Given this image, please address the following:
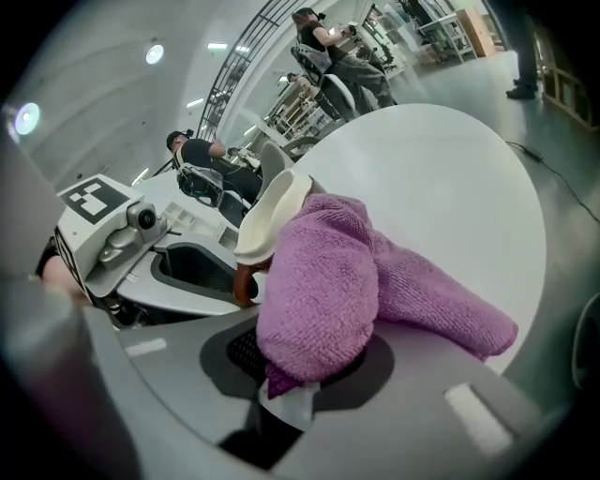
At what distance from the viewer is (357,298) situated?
0.213 ft

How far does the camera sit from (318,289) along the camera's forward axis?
6.7 centimetres

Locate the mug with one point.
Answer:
(272, 211)

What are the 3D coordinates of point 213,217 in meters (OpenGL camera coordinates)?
(-1.839, 0.385, -2.770)

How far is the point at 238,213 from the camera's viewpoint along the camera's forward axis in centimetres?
111.3

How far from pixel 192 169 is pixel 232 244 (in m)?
2.23

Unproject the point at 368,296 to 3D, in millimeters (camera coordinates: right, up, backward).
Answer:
(37, -32, -67)

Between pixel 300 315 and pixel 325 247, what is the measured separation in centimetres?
3.8

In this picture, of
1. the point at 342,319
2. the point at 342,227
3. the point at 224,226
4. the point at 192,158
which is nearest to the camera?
the point at 342,319

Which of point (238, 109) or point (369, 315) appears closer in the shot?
point (369, 315)

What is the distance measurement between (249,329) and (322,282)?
0.05 metres

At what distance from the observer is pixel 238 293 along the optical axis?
10.3cm

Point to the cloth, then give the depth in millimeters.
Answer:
[329, 282], 68 millimeters

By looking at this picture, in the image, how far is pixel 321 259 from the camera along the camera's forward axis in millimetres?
74

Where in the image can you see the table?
(451,179)

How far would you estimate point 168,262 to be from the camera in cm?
10.3

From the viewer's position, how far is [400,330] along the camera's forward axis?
0.203ft

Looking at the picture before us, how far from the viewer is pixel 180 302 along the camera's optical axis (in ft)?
0.26

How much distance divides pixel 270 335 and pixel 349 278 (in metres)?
0.05

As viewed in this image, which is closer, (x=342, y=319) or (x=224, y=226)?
(x=342, y=319)
